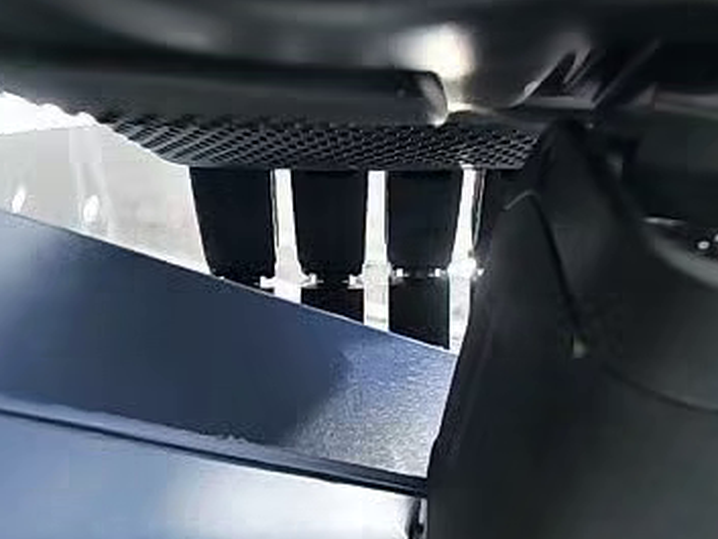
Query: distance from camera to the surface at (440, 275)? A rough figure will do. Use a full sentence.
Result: The range from the camera to the surface at (440, 275) is 15 cm.
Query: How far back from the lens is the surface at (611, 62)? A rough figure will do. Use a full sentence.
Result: Along the camera's viewing axis, the surface at (611, 62) is 5 cm out.
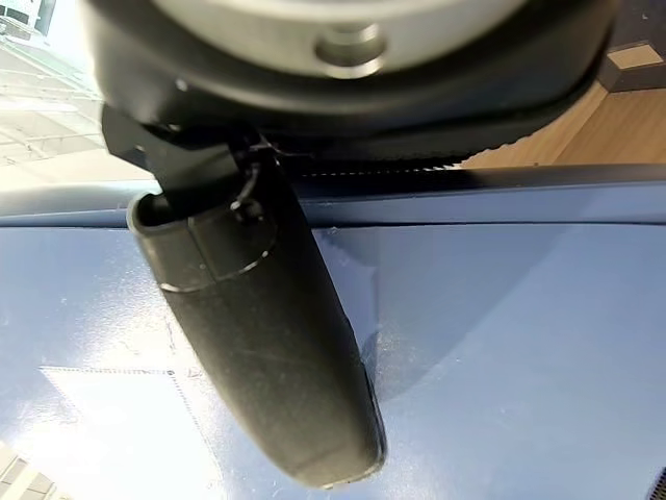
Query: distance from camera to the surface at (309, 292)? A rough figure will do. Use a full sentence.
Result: The range from the camera to the surface at (309, 292) is 7 cm.
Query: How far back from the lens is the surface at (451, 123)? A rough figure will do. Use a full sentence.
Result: Along the camera's viewing axis, the surface at (451, 123) is 6 cm out.
